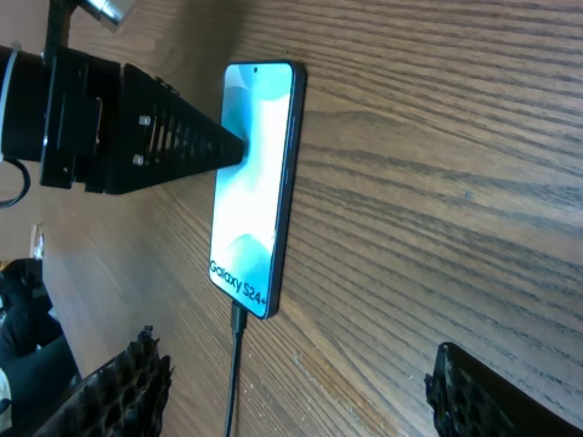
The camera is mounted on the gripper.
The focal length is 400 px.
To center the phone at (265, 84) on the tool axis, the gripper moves 1.0 inches left and 1.8 inches up.
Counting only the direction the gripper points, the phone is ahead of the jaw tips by 6.7 inches.
